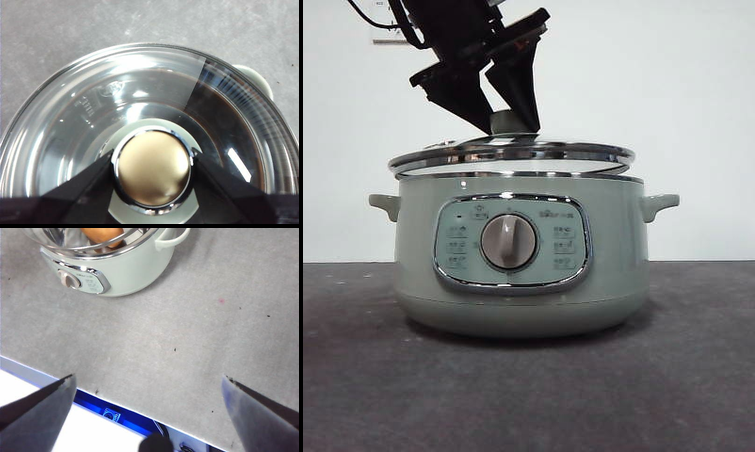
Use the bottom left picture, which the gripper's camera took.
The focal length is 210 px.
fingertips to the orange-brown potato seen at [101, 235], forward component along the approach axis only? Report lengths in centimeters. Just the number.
28.2
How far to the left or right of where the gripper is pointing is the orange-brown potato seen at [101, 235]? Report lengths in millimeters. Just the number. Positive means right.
-86
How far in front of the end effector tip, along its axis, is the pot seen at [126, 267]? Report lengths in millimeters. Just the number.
233
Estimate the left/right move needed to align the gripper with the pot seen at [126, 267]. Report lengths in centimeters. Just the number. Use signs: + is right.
-4.1
